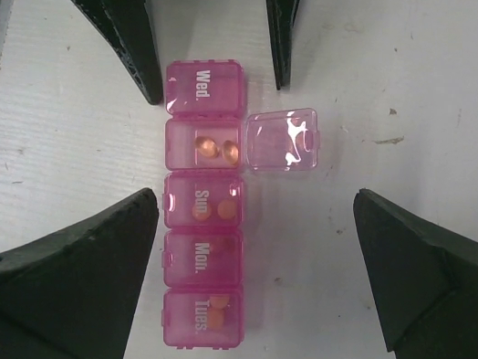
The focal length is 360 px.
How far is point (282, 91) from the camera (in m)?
0.20
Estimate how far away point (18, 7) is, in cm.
21.2
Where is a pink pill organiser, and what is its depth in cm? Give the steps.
Pixel: (204, 197)
Edges: (235, 346), (243, 75)
Span in pixels = sqrt((243 - 235)^2 + (346 - 75)^2) = 271 px
True span: about 13.3 cm
Distance from the camera = focal length * true span / span in pixels = 360 * 13.3 / 271 = 17.7 cm
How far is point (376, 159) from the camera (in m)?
0.20
